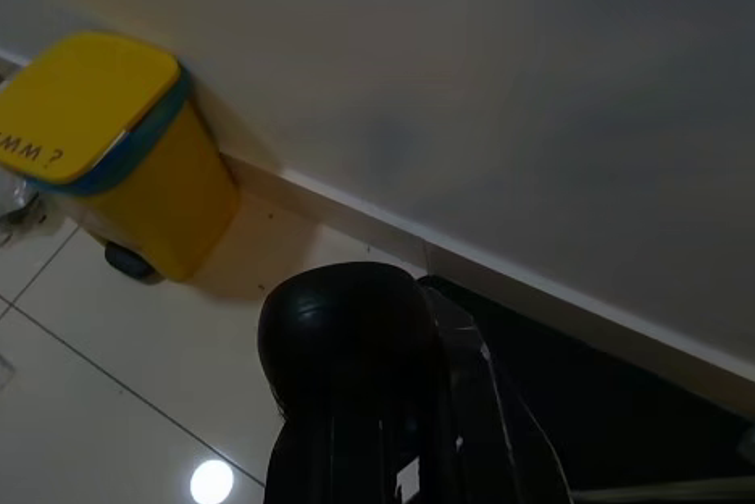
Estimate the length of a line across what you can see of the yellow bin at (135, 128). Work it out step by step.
Real span ≈ 19.1 cm
Opposite edges: (79, 204), (179, 69)
Apparent span = √((179 − 79)² + (204 − 69)²) = 168 px
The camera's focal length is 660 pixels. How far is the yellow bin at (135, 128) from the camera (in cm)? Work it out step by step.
Distance from the camera = focal length × real span / apparent span = 660 × 19.1 / 168 = 75.0 cm
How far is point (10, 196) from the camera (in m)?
0.966
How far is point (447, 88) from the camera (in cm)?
51.0
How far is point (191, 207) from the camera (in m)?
0.852
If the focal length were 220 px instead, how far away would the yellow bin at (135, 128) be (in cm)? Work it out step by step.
Distance from the camera = focal length × real span / apparent span = 220 × 19.1 / 168 = 25.0 cm
